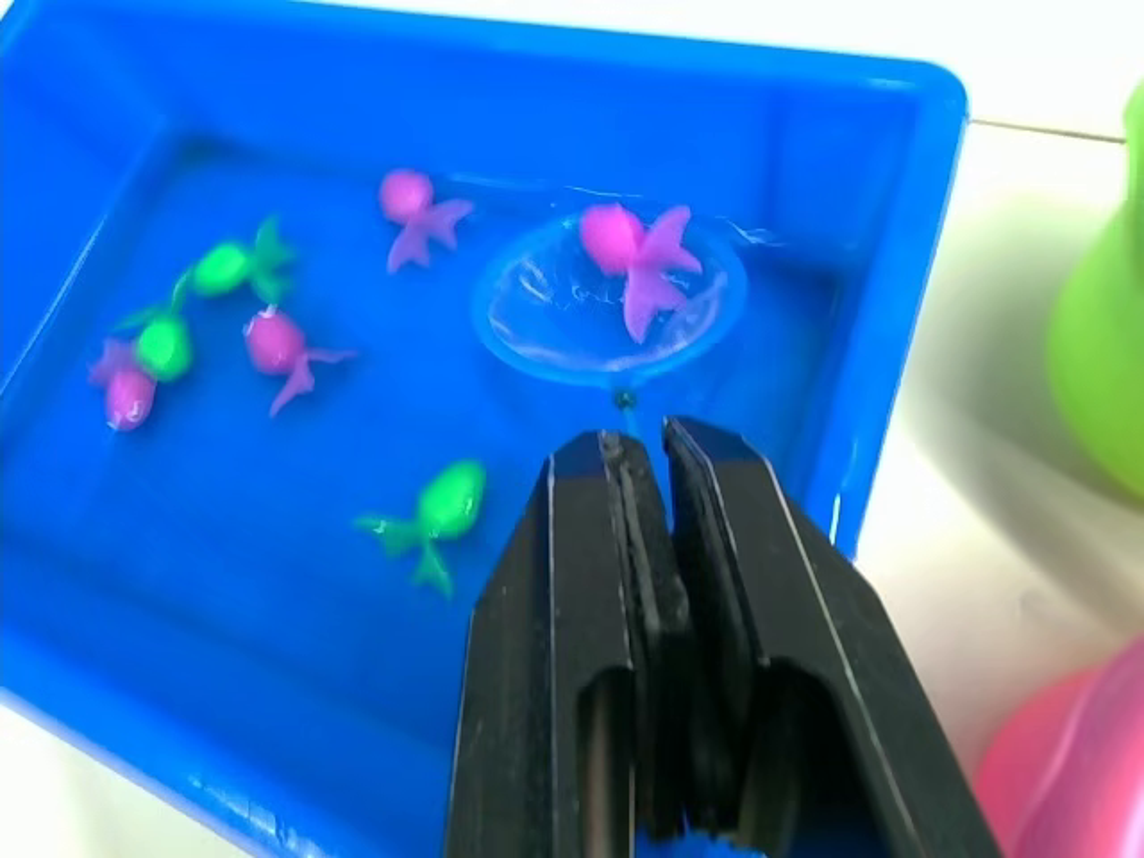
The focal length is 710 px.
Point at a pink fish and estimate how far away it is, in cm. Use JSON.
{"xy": [406, 188], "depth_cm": 23.2}
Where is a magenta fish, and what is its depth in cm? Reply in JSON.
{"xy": [129, 388], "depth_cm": 22.9}
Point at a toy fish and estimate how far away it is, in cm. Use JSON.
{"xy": [614, 236], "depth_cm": 19.7}
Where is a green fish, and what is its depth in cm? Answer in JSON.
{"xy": [451, 499], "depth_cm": 18.2}
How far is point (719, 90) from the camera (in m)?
0.173
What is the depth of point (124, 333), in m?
0.250
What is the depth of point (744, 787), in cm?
6.1
